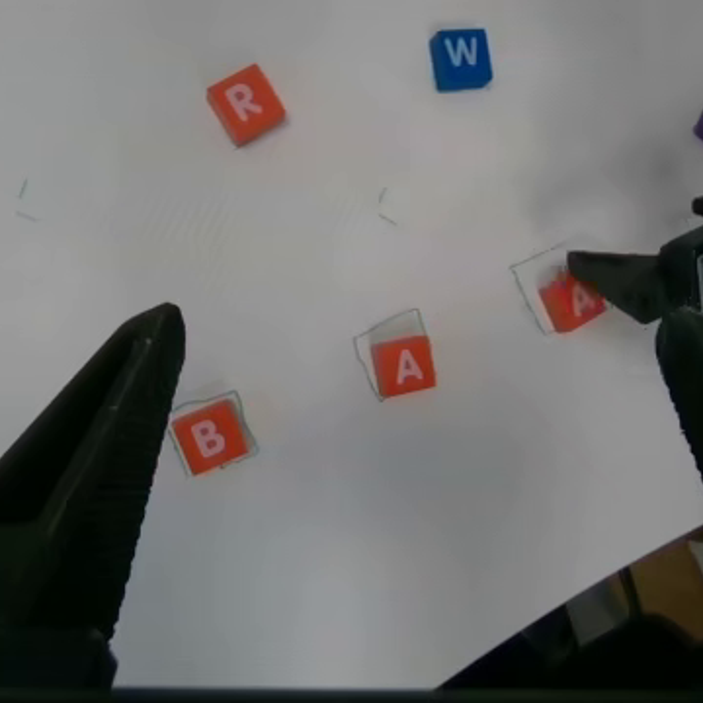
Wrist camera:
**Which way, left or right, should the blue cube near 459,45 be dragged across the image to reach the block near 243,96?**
left

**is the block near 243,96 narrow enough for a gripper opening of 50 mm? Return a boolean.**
true

